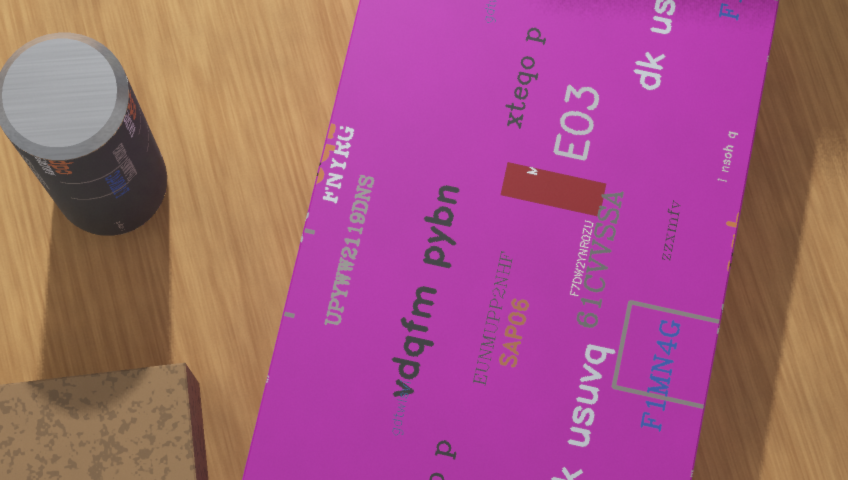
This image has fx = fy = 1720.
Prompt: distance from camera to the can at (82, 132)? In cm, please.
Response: Roughly 67.2cm

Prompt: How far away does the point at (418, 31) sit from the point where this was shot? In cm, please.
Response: Roughly 76.8cm

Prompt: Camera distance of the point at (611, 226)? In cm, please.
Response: Roughly 74.9cm

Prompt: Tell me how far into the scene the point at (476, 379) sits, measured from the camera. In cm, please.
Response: Roughly 73.2cm

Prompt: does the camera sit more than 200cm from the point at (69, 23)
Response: No

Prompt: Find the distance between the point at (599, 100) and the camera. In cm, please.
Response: Roughly 76.2cm

